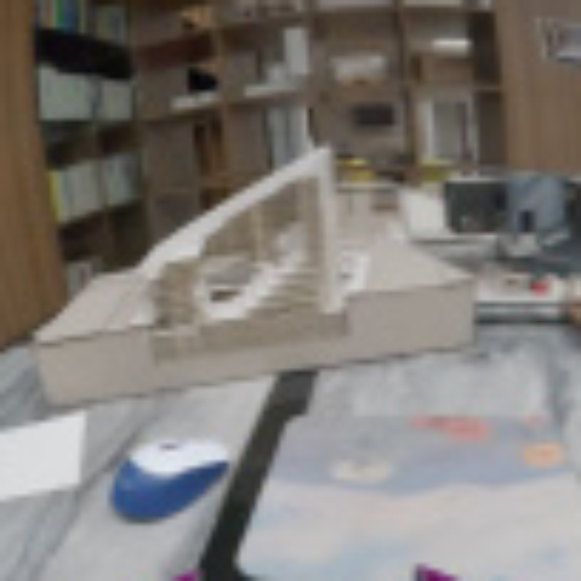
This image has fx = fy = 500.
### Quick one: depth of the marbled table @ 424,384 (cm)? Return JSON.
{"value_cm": 52.9}

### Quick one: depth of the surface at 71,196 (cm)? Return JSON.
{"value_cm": 222.7}

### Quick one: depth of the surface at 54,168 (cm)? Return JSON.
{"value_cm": 265.1}

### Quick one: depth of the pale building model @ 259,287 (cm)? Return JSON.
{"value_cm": 60.5}

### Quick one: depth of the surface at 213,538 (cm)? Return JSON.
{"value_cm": 32.7}

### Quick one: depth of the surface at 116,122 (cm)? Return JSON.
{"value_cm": 274.2}

